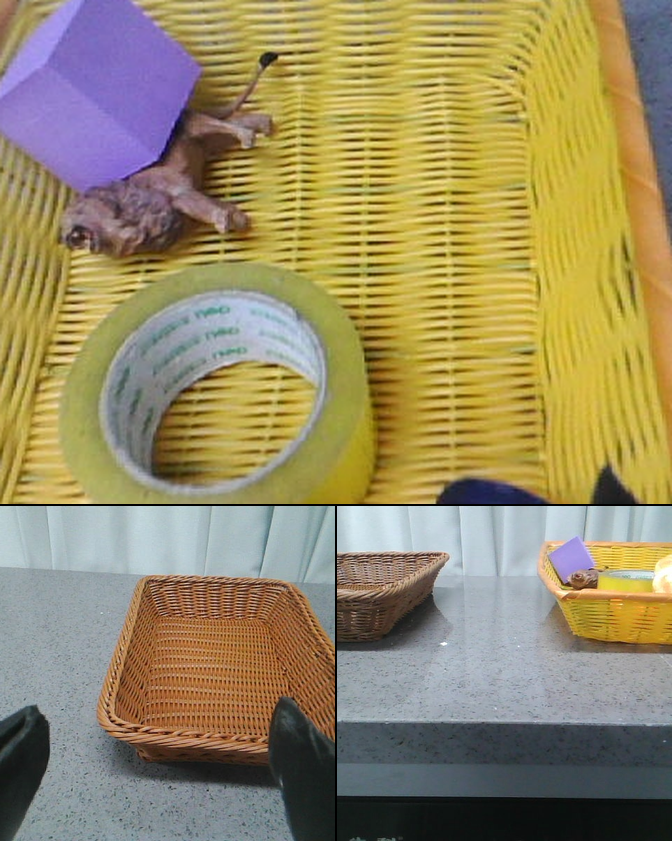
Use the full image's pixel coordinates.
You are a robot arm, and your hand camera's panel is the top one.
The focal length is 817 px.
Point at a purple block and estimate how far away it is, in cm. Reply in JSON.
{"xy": [92, 80], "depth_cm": 33.8}
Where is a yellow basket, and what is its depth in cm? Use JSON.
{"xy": [504, 178], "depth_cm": 37.7}
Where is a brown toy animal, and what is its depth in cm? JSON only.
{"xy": [155, 205], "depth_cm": 35.3}
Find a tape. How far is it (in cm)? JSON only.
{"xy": [221, 403], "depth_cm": 34.5}
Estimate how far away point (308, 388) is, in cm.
34.3
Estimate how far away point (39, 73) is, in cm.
33.2
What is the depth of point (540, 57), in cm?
38.0
